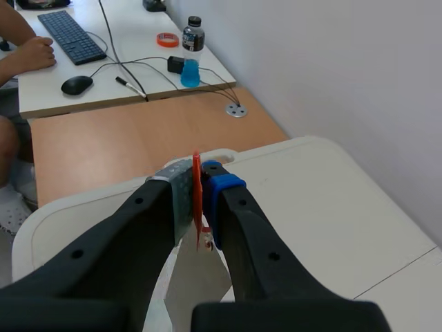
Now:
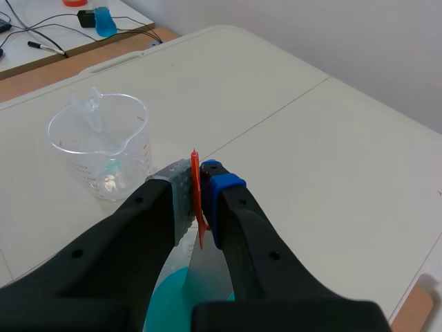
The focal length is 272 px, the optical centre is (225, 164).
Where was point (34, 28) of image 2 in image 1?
[125, 63]
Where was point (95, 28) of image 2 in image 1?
[180, 76]
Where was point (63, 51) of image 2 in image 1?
[145, 94]
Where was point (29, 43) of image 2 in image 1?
[117, 78]
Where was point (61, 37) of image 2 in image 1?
[146, 77]
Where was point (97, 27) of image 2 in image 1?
[182, 75]
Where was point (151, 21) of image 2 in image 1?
[234, 79]
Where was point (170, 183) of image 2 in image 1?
on the gripper
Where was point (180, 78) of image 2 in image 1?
[267, 204]
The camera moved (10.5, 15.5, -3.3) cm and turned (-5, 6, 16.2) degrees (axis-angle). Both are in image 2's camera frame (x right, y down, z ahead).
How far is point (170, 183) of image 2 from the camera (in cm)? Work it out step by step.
Match in image 1: it moves with the camera, so can't triangulate
Depth ≈ 10.2 cm
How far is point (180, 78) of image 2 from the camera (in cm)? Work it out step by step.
Match in image 1: (267, 204)
Lens distortion: small
Without the rotation = (267, 204) rotated by (5, -6, -16.2) degrees = (244, 171)
Disparity in y = 171 - 78 = 93 px
Pixels from centre = 171 - 164 = 7 px
Depth = (focal length · move down - pixels from centre · move ahead) / disparity = (272 · 15.5 - 7 · (-3.3)) / 93 = (4216 - (-23.1)) / 93 = 4239.1 / 93 = 45.6 cm
